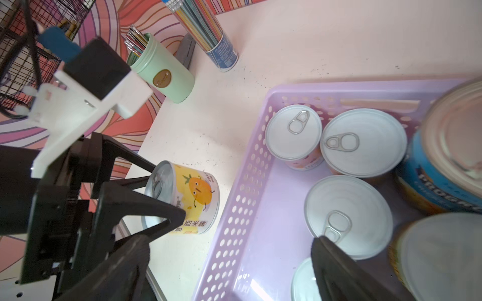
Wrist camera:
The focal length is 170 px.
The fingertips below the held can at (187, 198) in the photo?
Yes.
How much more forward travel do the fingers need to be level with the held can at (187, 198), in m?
0.080 m.
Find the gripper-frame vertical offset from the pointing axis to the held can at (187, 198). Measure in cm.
Down 3.9 cm.
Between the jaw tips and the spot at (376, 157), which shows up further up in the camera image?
The spot at (376, 157).
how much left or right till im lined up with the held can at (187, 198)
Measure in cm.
Left 5.0 cm.
